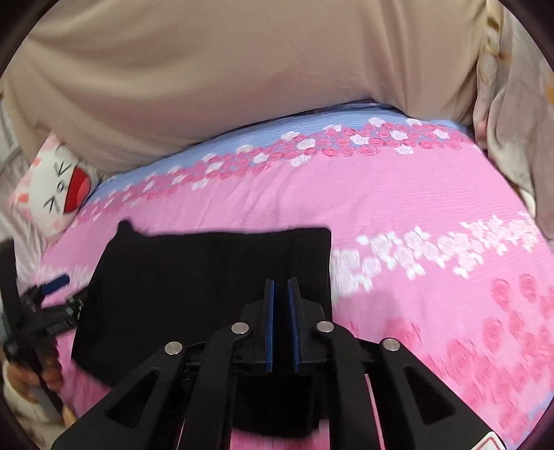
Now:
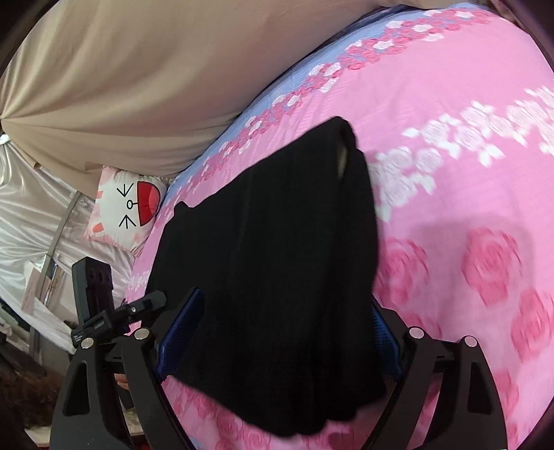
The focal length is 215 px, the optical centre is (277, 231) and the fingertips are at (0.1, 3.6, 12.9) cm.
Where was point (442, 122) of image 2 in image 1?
[388, 239]
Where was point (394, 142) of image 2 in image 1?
[348, 244]
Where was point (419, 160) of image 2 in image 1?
[365, 264]
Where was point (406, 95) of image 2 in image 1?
[366, 205]
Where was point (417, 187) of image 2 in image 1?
[359, 285]
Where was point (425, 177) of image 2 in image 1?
[366, 279]
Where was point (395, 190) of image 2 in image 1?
[343, 284]
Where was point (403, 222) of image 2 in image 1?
[346, 309]
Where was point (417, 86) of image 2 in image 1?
[377, 199]
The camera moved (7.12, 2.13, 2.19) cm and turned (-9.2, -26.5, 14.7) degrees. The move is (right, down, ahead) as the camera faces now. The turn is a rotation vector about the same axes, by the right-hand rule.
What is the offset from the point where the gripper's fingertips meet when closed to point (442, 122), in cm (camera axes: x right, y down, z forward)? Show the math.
Match in image 1: (388, 239)
Lens distortion: too large to triangulate
Estimated depth: about 11.2 cm
Right of the camera: about 12.7 cm
Down from the camera: about -8.3 cm
Offset = (right, down, depth) - fingertips = (12.7, -8.3, 11.2) - (0.1, 3.6, 12.9) = (12.6, -11.9, -1.7) cm
Between the fingers? no
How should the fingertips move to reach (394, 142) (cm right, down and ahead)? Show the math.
Match in image 1: (348, 244)
Lens distortion: too large to triangulate
Estimated depth: about 14.1 cm
Right of the camera: about 9.2 cm
Down from the camera: about -7.0 cm
Offset = (right, down, depth) - fingertips = (9.2, -7.0, 14.1) - (0.1, 3.6, 12.9) = (9.1, -10.6, 1.2) cm
Between the fingers? no
